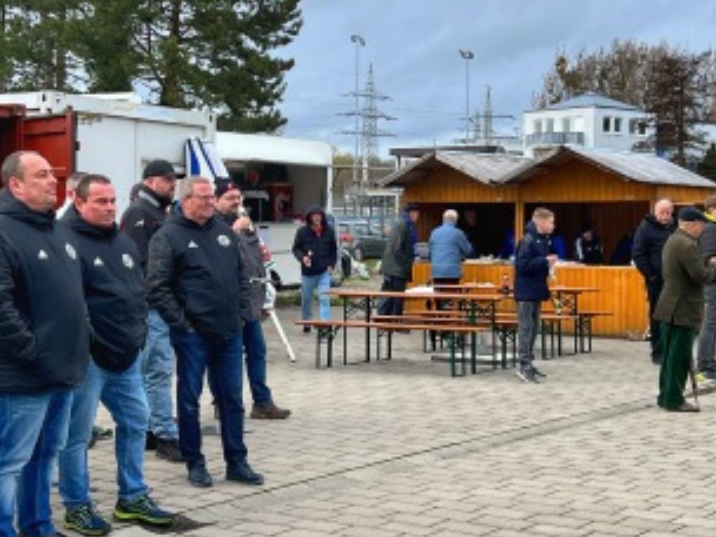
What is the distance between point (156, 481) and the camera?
8.09 meters

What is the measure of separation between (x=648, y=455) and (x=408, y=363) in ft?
20.3

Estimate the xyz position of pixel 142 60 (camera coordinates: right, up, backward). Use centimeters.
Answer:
(-561, 543, -3355)

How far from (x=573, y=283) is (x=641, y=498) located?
11041 mm

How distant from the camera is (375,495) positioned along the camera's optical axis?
784 cm

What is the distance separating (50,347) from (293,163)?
781 inches

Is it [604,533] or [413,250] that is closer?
[604,533]

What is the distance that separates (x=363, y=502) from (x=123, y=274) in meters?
2.10

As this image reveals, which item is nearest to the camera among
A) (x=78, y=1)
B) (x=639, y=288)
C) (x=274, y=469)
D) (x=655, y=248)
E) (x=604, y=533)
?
(x=604, y=533)

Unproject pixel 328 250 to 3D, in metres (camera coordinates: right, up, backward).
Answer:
(-0.40, 0.24, -17.67)

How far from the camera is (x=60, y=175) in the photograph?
47.0ft

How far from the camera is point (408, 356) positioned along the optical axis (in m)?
16.4

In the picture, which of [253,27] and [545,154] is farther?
[253,27]

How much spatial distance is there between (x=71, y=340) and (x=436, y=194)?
52.5 ft

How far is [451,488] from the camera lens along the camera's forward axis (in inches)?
319

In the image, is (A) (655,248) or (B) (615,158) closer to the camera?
(A) (655,248)

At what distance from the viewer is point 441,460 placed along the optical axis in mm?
9081

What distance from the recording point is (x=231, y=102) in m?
34.8

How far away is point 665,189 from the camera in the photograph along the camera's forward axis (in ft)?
66.4

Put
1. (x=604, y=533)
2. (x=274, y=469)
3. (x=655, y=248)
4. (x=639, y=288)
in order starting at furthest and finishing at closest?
(x=639, y=288)
(x=655, y=248)
(x=274, y=469)
(x=604, y=533)

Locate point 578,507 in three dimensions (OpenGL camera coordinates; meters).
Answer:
(1.27, -1.38, -7.65)

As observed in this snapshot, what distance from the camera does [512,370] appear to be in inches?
578

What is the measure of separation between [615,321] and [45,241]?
553 inches
